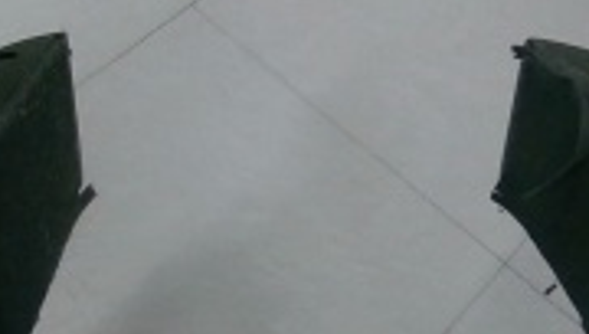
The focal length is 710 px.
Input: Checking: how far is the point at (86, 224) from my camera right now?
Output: approximately 0.141 m
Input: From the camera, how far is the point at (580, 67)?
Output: approximately 0.099 m
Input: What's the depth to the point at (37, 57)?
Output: approximately 0.098 m
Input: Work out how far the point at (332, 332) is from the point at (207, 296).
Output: approximately 0.024 m
